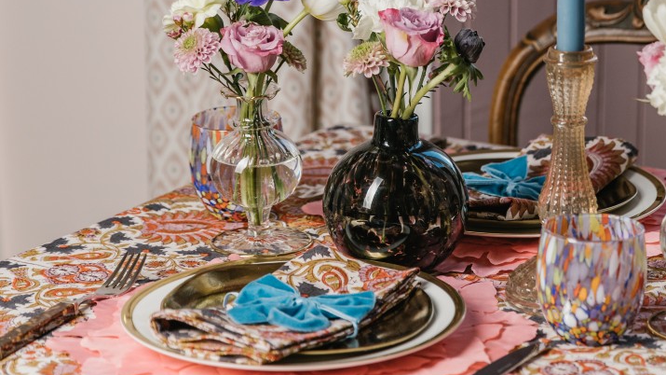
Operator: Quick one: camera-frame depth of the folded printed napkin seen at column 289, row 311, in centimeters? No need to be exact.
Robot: 138 centimeters
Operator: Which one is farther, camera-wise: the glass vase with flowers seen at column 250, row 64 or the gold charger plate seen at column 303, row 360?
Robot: The glass vase with flowers
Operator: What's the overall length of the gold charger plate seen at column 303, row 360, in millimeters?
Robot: 266 millimeters
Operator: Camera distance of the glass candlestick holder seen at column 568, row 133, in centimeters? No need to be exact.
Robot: 148 centimeters
